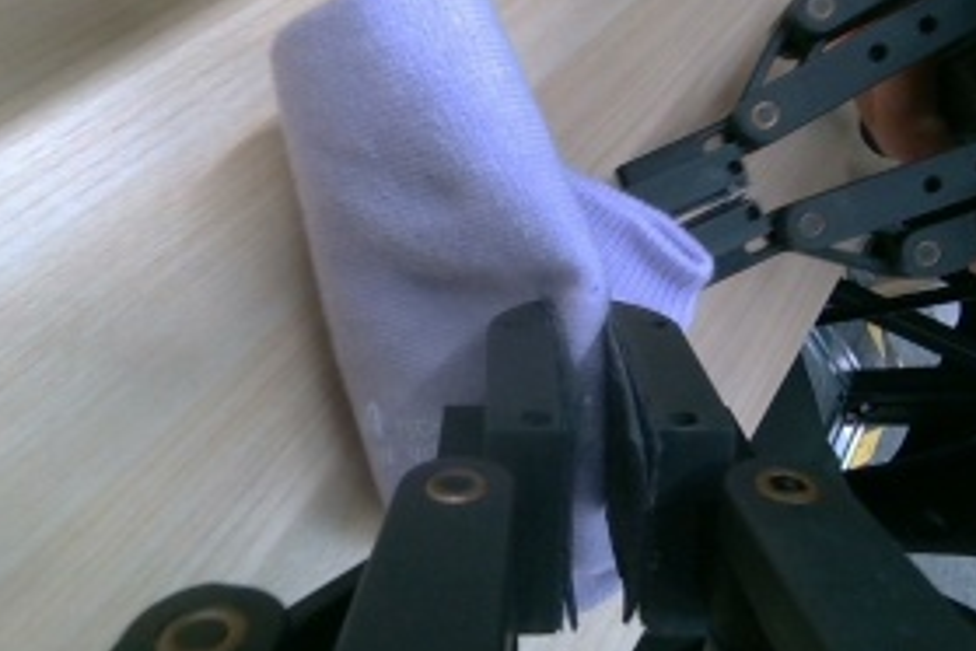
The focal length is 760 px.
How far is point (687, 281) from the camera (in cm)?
11.9
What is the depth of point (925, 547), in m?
0.46
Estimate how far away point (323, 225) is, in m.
0.10
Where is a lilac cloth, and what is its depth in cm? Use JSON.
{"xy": [460, 225], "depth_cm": 8.9}
